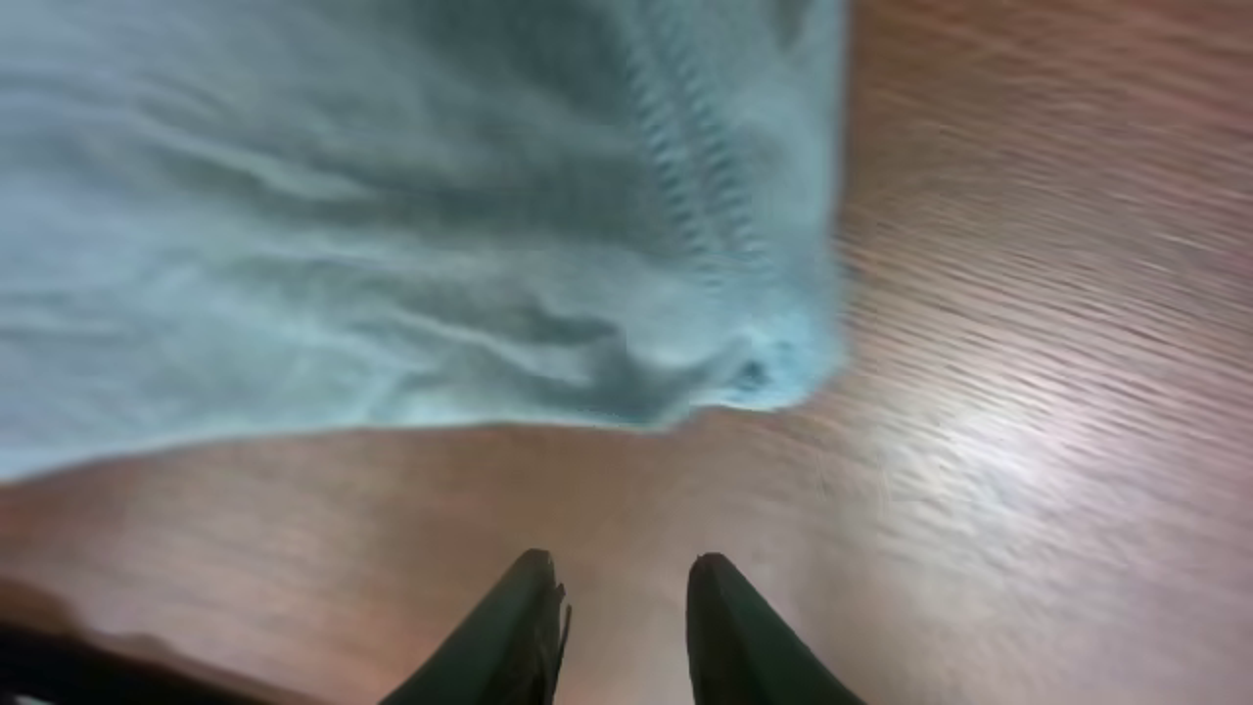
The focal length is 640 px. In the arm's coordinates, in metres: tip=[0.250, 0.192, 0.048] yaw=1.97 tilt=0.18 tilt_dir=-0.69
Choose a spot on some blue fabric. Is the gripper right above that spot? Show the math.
Blue fabric: at (380, 212)
Going straight down, the gripper lands at: (662, 376)
Error right in the image ≈ -0.062 m
Error up in the image ≈ 0.035 m
Image right, in the arm's axes = (cos(yaw), sin(yaw)) = (cos(1.97), sin(1.97)) = (-0.389, 0.921)
Image up, in the arm's axes = (-sin(yaw), cos(yaw)) = (-0.921, -0.389)
Move = error right × image right + error up × image up = -0.062 × (-0.389, 0.921) + 0.035 × (-0.921, -0.389) = (-0.008, -0.071) m
New position = tip + move = (0.250, 0.192) + (-0.008, -0.071) = (0.242, 0.121) m
Distance to move = √((-0.008)² + (-0.071)²) = 0.071 m
Lined up (within 0.02 m)? 0.071 ≥ 0.02, so no
